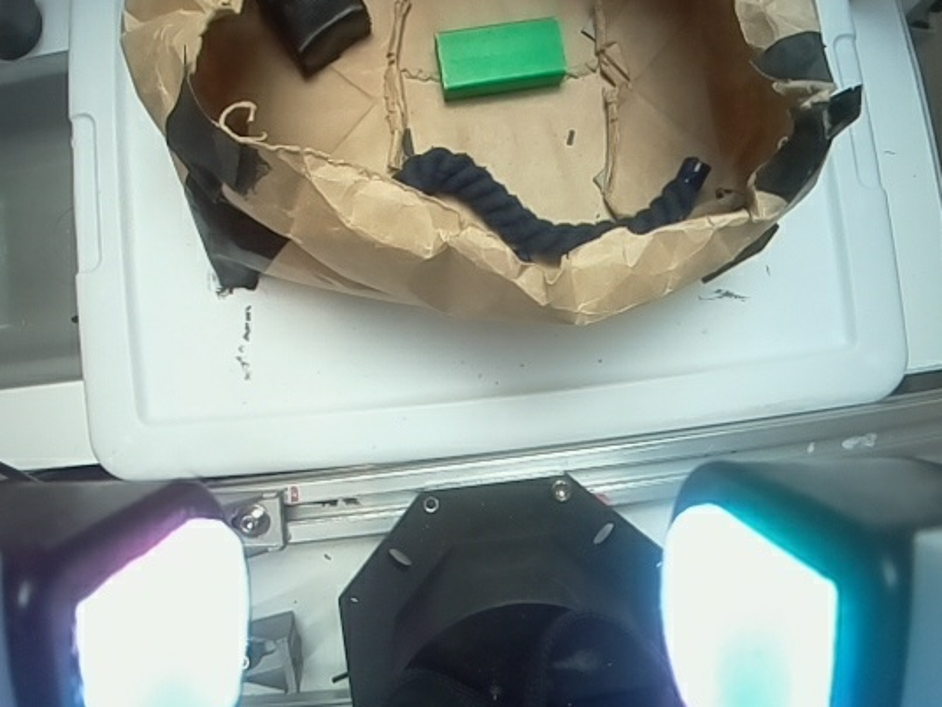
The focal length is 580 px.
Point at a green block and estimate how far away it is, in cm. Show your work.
Location: (502, 58)
Edges: (440, 67), (563, 49)
Span in the image = √((563 - 440)² + (67 - 49)²) = 124 px
True span ≈ 6.1 cm
Depth = focal length × true span / span in the image = 580 × 6.1 / 124 = 28.5 cm
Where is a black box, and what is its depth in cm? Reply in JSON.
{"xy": [313, 4], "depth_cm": 27.3}
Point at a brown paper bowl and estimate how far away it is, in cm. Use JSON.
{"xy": [481, 278], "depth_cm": 17.8}
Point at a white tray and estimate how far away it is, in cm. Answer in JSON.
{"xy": [481, 390], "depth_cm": 28.5}
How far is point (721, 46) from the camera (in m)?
0.272
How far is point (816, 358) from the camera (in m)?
0.281
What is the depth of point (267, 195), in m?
0.178
